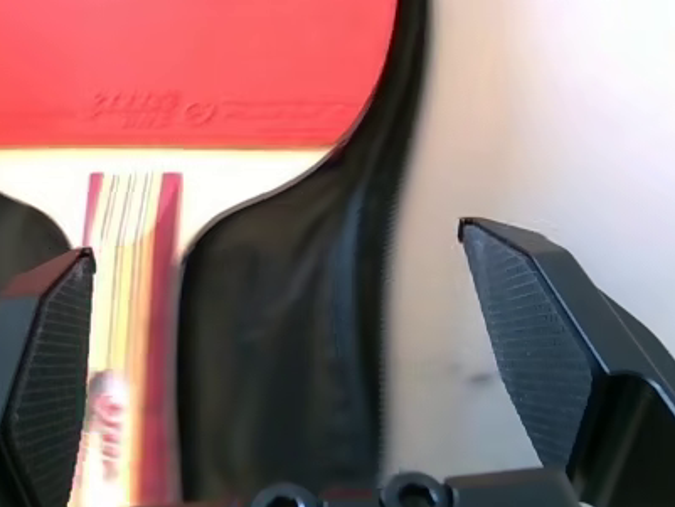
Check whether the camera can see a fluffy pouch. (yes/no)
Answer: No.
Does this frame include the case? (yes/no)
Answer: Yes.
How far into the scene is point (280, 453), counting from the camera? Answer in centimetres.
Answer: I'd say 18.3 centimetres.
